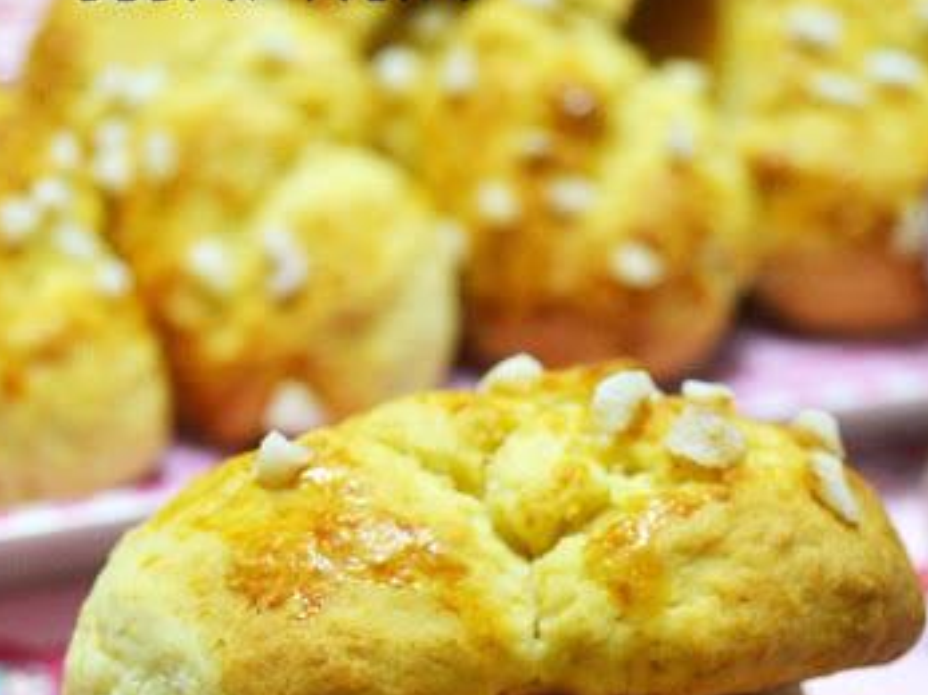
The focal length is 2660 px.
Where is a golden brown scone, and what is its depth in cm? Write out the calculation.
Pixel: (485, 576)
Opposite edges: (76, 632), (886, 519)
Apparent size = √((886 - 76)² + (632 - 519)²) = 818 px
Real size ≈ 8.0 cm
Distance from the camera = focal length · real size / apparent size = 2660 · 8.0 / 818 = 26.0 cm
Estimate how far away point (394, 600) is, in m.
0.252
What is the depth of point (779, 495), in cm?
26.4
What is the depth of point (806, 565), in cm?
26.1
